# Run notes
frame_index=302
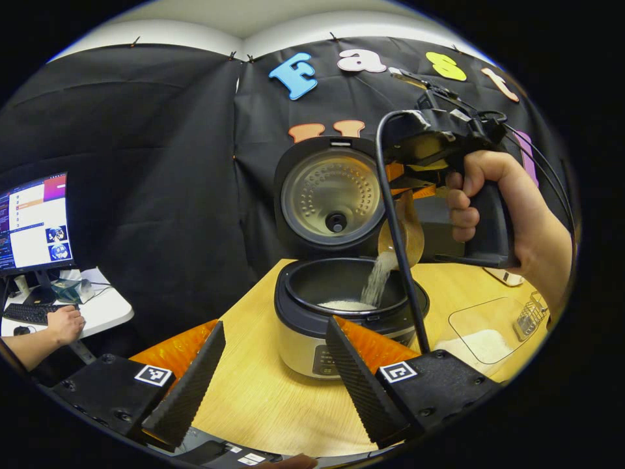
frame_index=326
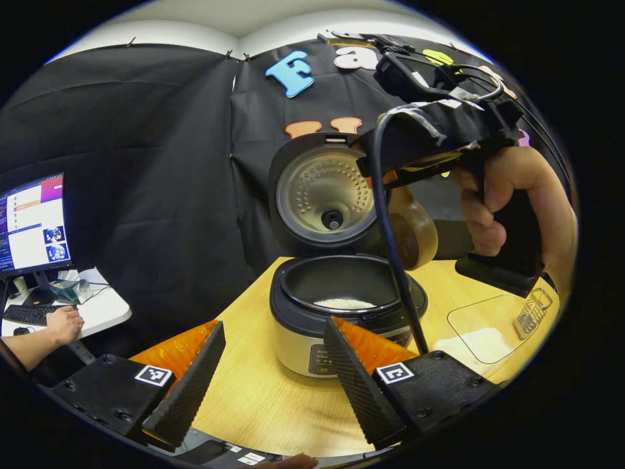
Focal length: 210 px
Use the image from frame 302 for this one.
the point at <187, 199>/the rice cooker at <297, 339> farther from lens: point at <187, 199>
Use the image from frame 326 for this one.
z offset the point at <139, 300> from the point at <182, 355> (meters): 0.525
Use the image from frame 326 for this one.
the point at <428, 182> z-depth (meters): 0.642
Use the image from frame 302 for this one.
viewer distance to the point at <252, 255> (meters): 0.971
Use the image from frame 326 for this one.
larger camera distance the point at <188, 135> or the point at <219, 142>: point at <219, 142>
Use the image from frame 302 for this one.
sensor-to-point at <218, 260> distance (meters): 0.875
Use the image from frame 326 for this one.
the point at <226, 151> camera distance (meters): 0.834
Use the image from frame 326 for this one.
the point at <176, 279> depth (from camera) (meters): 0.732
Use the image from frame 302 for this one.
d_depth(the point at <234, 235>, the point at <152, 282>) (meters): 0.277
